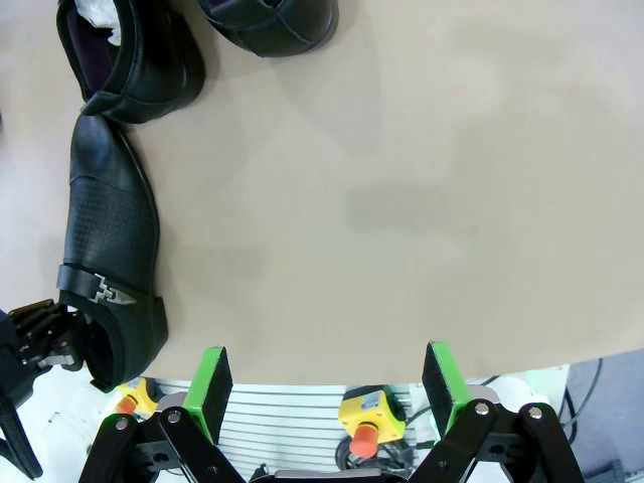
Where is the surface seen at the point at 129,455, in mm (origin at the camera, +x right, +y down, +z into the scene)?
(-50, 53, 74)

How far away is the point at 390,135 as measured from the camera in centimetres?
24.2

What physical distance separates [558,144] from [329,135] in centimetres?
16.7

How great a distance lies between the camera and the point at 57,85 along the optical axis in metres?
0.287

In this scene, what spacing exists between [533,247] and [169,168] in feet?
1.009

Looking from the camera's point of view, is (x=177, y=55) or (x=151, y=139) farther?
(x=151, y=139)

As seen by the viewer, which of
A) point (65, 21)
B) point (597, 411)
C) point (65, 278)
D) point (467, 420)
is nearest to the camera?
point (467, 420)

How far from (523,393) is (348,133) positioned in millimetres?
424

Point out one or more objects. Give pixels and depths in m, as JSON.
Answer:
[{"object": "emergency-stop button", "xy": [361, 412], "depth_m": 0.480}]

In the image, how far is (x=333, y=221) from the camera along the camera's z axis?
0.280 metres

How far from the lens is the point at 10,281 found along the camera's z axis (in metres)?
0.466

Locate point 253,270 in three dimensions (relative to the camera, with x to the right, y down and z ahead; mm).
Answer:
(-61, 19, 318)

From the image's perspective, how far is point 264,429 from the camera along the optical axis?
646 millimetres

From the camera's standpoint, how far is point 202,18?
0.233 meters

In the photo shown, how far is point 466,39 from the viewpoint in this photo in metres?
0.201

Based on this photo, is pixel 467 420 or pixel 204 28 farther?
pixel 204 28

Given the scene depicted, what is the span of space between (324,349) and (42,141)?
1.293 ft

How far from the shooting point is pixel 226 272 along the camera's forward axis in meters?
0.327
